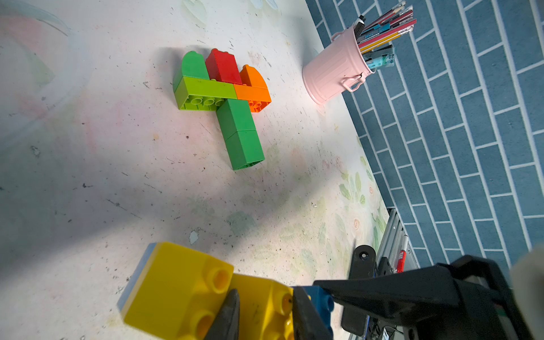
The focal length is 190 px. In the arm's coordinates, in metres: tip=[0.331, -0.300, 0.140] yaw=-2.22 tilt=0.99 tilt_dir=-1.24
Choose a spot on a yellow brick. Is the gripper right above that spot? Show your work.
Yellow brick: at (262, 308)
Spot straight below the gripper: (265, 290)
Gap right in the image ≈ -0.009 m
Gap up in the image ≈ -0.004 m
Image right, in the arm's axes = (cos(yaw), sin(yaw)) = (cos(-2.22), sin(-2.22)) = (-0.605, -0.797)
Image up, in the arm's axes = (-sin(yaw), cos(yaw)) = (0.797, -0.605)
Move = gap right × image right + gap up × image up = -0.009 × (-0.605, -0.797) + (-0.004) × (0.797, -0.605) = (0.002, 0.010) m
Goal = tip + move = (0.331, -0.300) + (0.002, 0.010) = (0.333, -0.290) m
Distance to move = √(0.002² + 0.010²) = 0.010 m
Lined up (within 0.02 m)? 0.010 < 0.02, so yes
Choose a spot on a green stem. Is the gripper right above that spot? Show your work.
Green stem: at (240, 131)
Spot straight below the gripper: (265, 290)
Gap right in the image ≈ 0.042 m (as if seen from straight overhead; perspective puts the point's pixel left of the landing spot)
Gap up in the image ≈ 0.145 m
Image right, in the arm's axes = (cos(yaw), sin(yaw)) = (cos(-2.22), sin(-2.22)) = (-0.605, -0.797)
Image up, in the arm's axes = (-sin(yaw), cos(yaw)) = (0.797, -0.605)
Move = gap right × image right + gap up × image up = 0.042 × (-0.605, -0.797) + 0.145 × (0.797, -0.605) = (0.090, -0.121) m
Goal = tip + move = (0.331, -0.300) + (0.090, -0.121) = (0.421, -0.421) m
Distance to move = √(0.090² + (-0.121)²) = 0.151 m
Lined up (within 0.02 m)? 0.151 ≥ 0.02, so no
